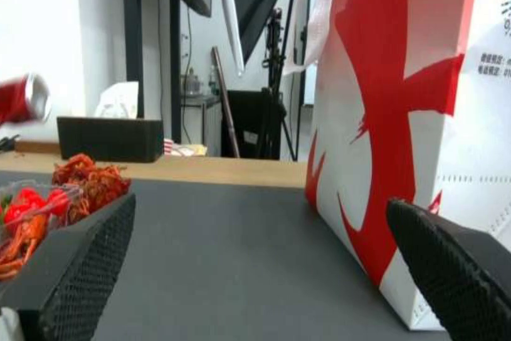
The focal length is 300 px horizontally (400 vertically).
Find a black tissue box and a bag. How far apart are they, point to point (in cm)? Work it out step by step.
Black tissue box: pixel (108, 140), depth ≈ 72.8 cm
Bag: pixel (424, 121), depth ≈ 22.2 cm
Difference across the image ≈ 44.5 cm
Depth difference = 72.8 − 22.2 = 50.6 cm
Straight-line distance = √(difference across the image² + depth difference²) = √(44.5² + 50.6²) = 67.4 cm
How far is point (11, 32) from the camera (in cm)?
79.3
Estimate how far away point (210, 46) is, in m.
2.805
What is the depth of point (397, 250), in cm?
25.1
